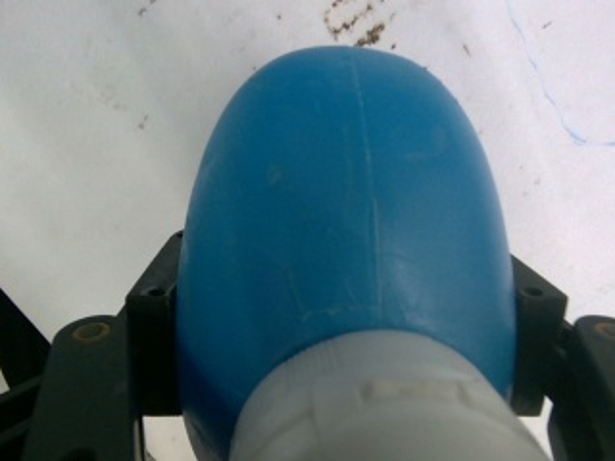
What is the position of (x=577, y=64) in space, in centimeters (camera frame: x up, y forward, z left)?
(8.2, 21.0, -13.2)

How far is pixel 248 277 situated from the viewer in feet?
0.229

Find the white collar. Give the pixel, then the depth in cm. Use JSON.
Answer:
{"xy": [379, 404], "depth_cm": 5.1}

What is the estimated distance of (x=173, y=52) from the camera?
0.645ft

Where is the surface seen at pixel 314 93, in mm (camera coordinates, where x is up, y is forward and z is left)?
(26, 80, -1)

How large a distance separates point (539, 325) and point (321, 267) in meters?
0.046

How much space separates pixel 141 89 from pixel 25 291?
0.427ft

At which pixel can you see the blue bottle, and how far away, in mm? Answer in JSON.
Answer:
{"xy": [350, 193], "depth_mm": 72}

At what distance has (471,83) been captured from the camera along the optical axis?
0.210 meters

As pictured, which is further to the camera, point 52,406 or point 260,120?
point 260,120

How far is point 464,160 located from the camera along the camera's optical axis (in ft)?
0.266

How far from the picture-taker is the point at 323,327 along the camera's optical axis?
0.065m

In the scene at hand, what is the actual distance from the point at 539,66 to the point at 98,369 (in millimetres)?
230

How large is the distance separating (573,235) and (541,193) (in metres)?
0.032

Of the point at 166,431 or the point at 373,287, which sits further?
the point at 166,431

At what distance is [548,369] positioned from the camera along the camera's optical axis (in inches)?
3.23

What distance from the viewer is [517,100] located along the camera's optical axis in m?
0.213

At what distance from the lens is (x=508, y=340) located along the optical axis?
7.9 centimetres

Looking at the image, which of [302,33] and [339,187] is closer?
[339,187]
